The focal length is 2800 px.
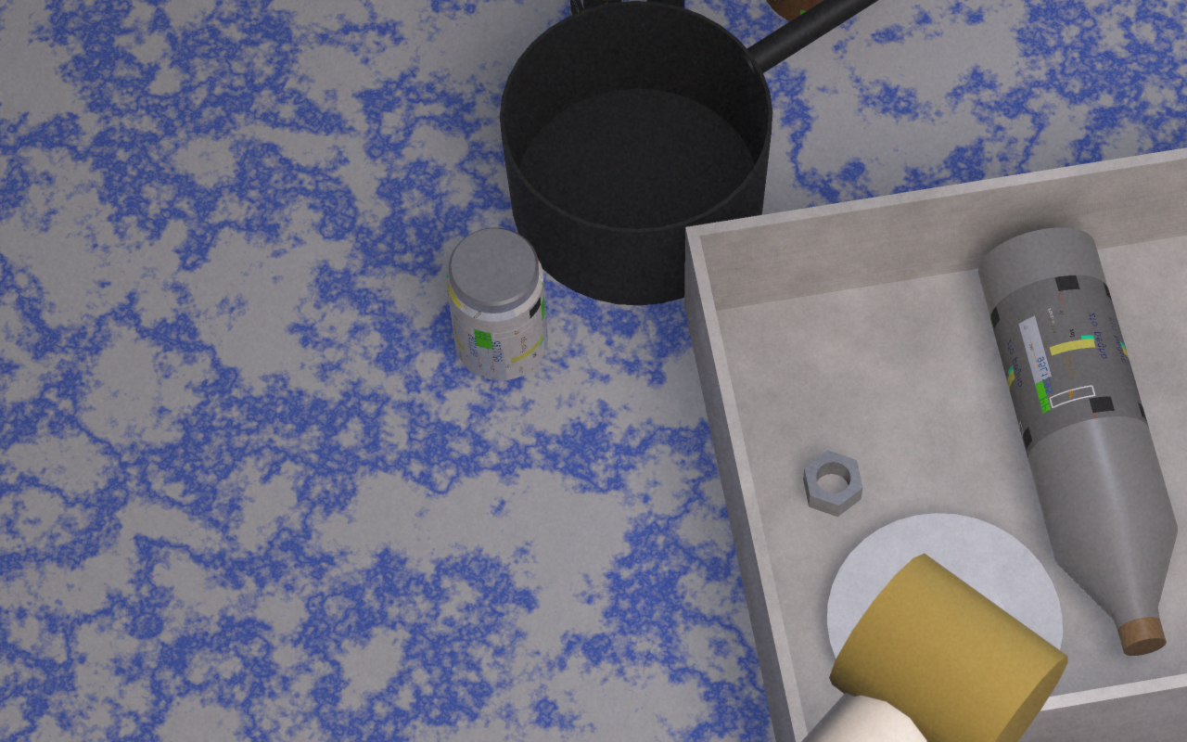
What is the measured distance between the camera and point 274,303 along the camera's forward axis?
6.949 ft

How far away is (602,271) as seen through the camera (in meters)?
2.07

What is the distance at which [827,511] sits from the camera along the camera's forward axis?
2022mm

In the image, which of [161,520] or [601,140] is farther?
[601,140]

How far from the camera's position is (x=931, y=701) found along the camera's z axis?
1.25 meters

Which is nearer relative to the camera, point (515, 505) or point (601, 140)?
point (515, 505)

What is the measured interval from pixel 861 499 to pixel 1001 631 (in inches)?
30.40

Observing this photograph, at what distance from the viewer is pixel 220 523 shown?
203.6 cm

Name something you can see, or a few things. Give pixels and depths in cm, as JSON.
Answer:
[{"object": "jar", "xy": [497, 303], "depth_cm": 198.0}, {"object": "pot", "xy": [641, 139], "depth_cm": 217.3}]

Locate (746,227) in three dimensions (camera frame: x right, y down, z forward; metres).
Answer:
(0.109, -0.102, 2.001)

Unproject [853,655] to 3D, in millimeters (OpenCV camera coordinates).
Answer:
(117, 128, 1265)

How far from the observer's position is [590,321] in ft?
6.91

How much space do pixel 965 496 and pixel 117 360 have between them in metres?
0.64

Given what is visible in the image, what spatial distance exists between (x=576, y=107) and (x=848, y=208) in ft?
0.92

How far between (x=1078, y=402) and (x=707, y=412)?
0.27 metres

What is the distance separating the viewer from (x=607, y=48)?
2142 millimetres

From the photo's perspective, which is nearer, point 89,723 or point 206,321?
point 89,723

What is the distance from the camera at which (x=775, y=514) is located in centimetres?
202.6
